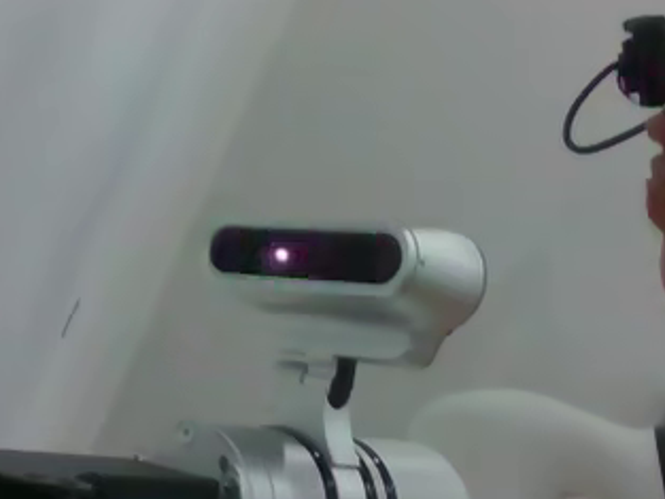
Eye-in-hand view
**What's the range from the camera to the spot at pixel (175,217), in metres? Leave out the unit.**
1.54

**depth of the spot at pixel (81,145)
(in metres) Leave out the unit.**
1.13

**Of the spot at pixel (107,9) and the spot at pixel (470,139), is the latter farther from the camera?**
Yes

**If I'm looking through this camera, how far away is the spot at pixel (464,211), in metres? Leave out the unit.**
1.63

